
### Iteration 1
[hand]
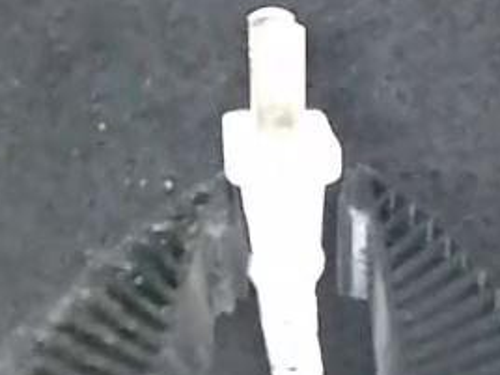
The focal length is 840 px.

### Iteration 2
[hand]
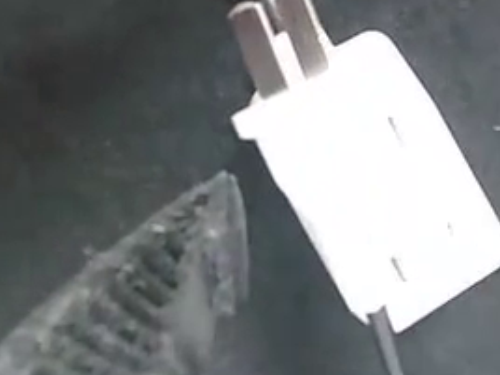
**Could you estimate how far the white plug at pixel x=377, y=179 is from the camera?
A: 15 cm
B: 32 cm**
A: 15 cm

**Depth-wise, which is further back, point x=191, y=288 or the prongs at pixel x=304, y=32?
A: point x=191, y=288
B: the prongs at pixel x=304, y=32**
B: the prongs at pixel x=304, y=32

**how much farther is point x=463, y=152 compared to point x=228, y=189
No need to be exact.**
4 cm

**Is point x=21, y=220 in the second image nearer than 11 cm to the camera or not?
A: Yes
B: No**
B: No


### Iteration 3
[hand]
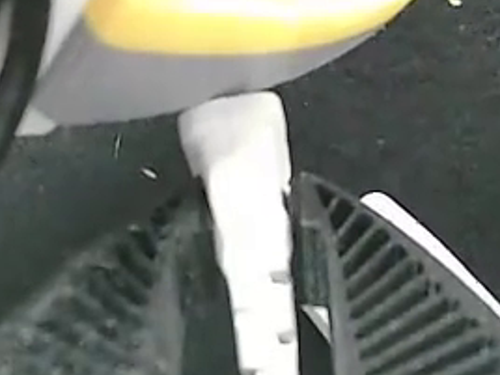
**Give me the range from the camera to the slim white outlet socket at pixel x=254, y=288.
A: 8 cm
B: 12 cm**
B: 12 cm

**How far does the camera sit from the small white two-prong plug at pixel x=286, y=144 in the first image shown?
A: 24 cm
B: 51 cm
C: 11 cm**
C: 11 cm

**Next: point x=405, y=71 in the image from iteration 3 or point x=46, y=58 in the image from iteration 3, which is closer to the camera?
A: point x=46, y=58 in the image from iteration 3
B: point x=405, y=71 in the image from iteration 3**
A: point x=46, y=58 in the image from iteration 3

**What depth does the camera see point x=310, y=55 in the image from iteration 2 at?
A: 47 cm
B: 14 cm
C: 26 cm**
B: 14 cm

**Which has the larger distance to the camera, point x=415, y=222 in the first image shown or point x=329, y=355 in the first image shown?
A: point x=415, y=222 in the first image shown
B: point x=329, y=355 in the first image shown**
B: point x=329, y=355 in the first image shown

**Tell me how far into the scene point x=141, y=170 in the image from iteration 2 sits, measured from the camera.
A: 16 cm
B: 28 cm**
A: 16 cm

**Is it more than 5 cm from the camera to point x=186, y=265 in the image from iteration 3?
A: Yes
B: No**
A: Yes

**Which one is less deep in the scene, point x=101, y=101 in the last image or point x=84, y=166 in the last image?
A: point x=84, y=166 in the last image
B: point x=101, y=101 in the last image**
B: point x=101, y=101 in the last image

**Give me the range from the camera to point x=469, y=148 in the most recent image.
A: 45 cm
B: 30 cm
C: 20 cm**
C: 20 cm

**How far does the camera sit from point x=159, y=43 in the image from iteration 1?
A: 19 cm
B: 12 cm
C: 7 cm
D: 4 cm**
B: 12 cm

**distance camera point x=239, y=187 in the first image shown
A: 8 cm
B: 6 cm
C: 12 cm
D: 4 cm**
C: 12 cm

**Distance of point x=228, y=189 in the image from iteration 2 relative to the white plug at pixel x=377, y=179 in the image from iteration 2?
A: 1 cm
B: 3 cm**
B: 3 cm

